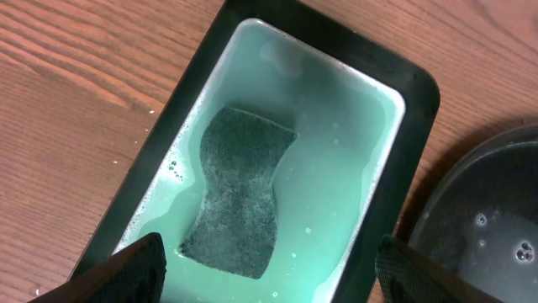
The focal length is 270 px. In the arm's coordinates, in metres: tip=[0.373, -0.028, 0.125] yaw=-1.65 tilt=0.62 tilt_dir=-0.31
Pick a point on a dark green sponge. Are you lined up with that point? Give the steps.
Dark green sponge: pixel (229, 243)
Going straight down, the gripper lands at: (246, 219)
Error right in the picture ≈ -0.012 m
Error up in the picture ≈ -0.016 m
Picture right, in the arm's axes = (cos(yaw), sin(yaw)) = (cos(-1.65), sin(-1.65)) = (-0.079, -0.997)
Picture up, in the arm's axes = (-sin(yaw), cos(yaw)) = (0.997, -0.079)
Move = error right × picture right + error up × picture up = -0.012 × (-0.079, -0.997) + (-0.016) × (0.997, -0.079) = (-0.015, 0.013) m
Goal = tip + move = (0.373, -0.028) + (-0.015, 0.013) = (0.358, -0.015) m
Length of the move = √((-0.015)² + 0.013²) = 0.01985 m
Lined up (within 0.02 m)? 0.01985 < 0.02, so yes
